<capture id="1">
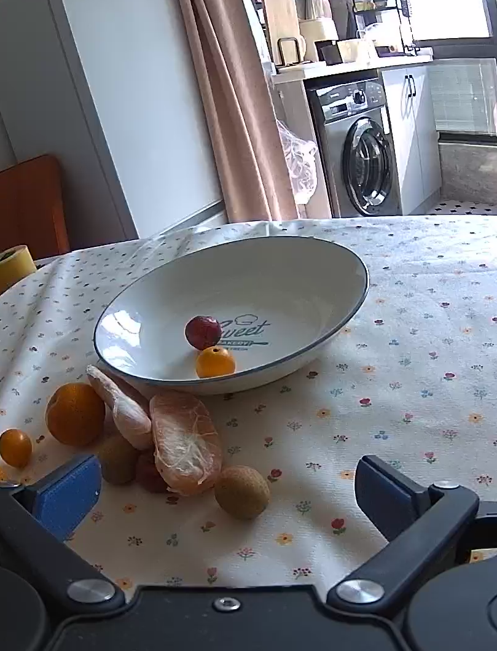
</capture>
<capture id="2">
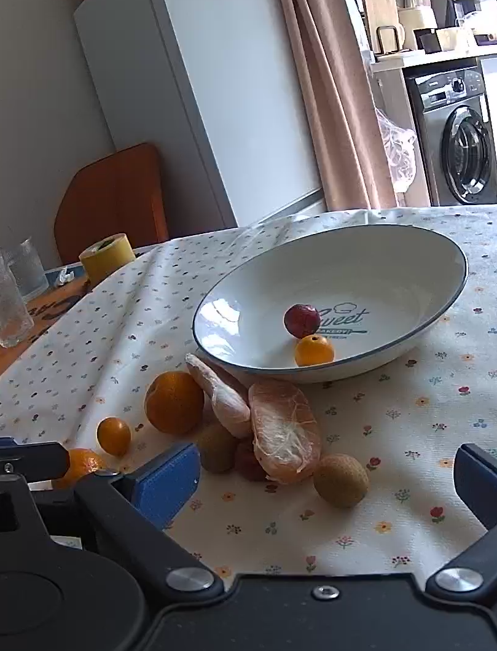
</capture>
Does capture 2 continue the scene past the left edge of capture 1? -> yes
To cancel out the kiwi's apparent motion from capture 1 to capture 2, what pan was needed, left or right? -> right
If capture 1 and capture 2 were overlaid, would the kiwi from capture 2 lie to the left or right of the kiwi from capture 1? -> right
